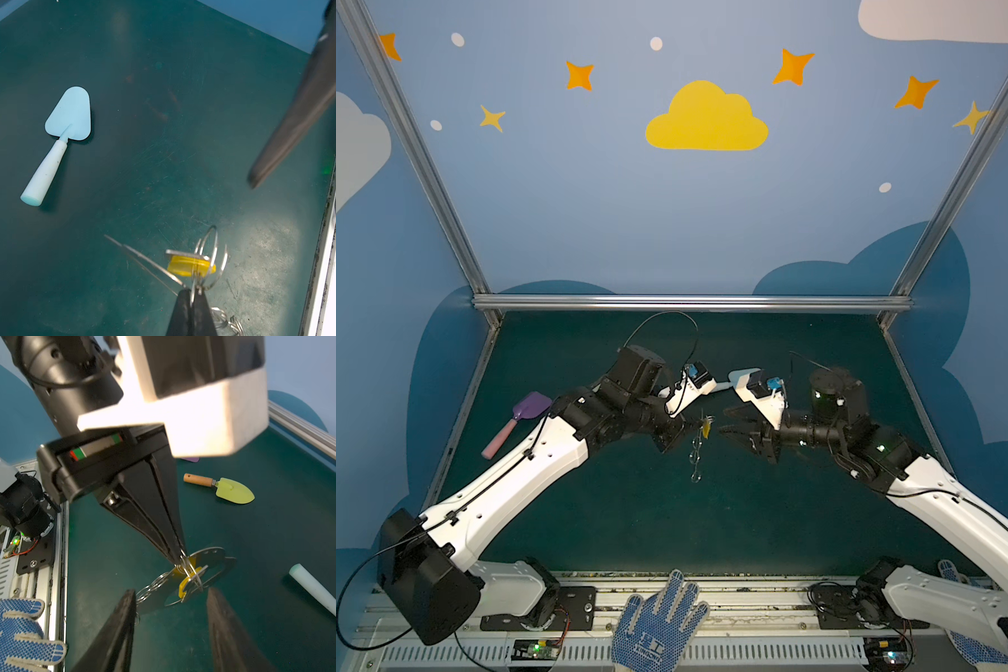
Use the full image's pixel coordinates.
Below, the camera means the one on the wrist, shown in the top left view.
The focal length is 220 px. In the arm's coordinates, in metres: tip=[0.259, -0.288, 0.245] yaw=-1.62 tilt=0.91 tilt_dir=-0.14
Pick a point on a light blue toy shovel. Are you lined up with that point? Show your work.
Light blue toy shovel: at (70, 116)
Where the gripper would land, going straight down: (166, 293)
Gap right in the image ≈ -0.171 m
Gap up in the image ≈ 0.252 m
Image right, in the arm's axes = (cos(yaw), sin(yaw)) = (cos(-1.62), sin(-1.62)) = (-0.049, -0.999)
Image up, in the arm's axes = (-sin(yaw), cos(yaw)) = (0.999, -0.049)
Move = gap right * image right + gap up * image up = -0.171 * (-0.049, -0.999) + 0.252 * (0.999, -0.049) = (0.260, 0.158) m
Target = tip + move = (0.259, -0.288) + (0.260, 0.158) = (0.519, -0.130) m
Distance to move = sqrt(0.260^2 + 0.158^2) = 0.304 m
Lined up (within 0.02 m)? 0.304 >= 0.02, so no
